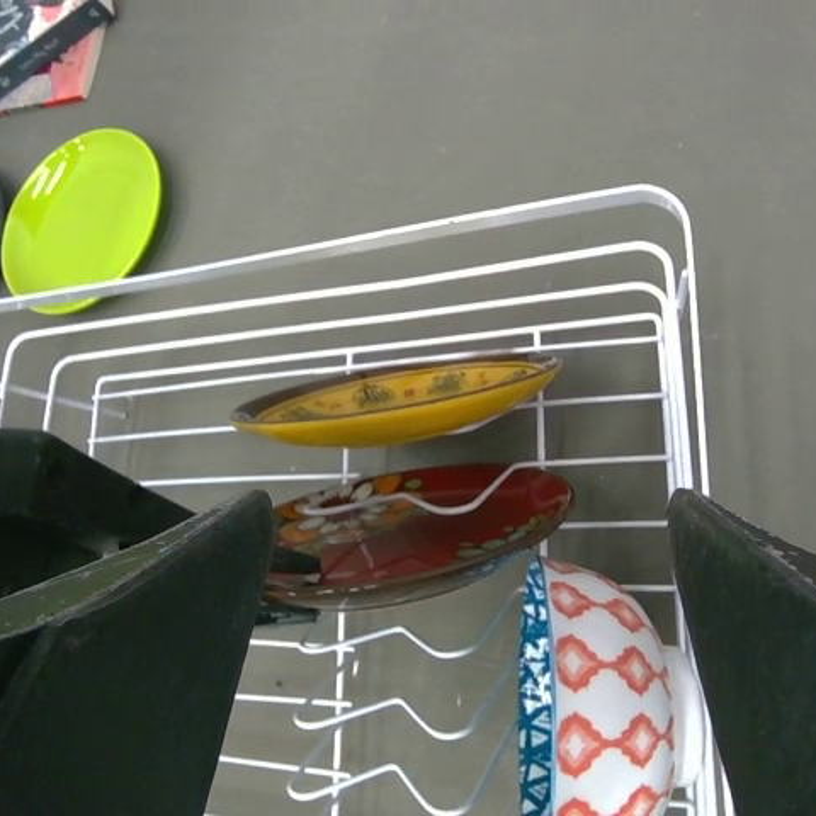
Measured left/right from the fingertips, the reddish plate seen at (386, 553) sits 1.4 inches to the left.
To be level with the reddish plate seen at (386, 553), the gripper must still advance 1.7 inches.
